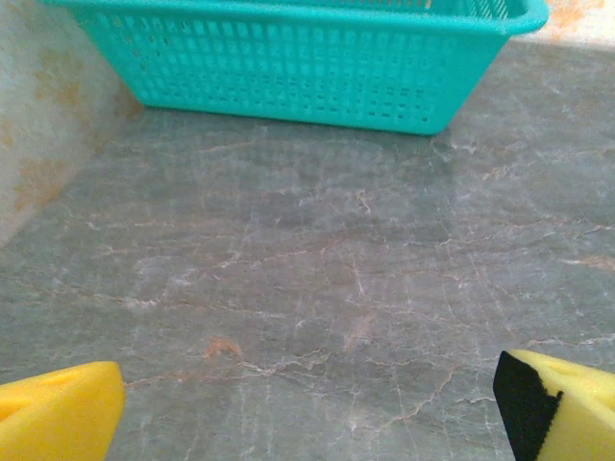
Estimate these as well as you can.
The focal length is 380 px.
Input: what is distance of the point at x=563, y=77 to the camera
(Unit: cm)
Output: 37.7
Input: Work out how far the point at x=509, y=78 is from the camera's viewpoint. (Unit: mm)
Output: 378
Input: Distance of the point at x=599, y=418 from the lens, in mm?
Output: 62
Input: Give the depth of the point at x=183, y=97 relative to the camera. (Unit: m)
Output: 0.325
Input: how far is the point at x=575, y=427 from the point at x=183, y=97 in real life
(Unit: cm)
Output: 33.5
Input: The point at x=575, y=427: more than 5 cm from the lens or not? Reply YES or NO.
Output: YES
